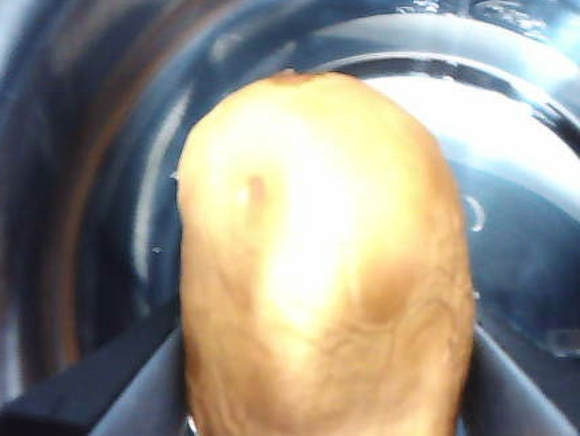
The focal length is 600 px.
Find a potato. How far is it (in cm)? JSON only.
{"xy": [324, 296], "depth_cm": 7.8}
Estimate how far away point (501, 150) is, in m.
0.176
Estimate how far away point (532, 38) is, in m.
0.165
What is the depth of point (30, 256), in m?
0.144
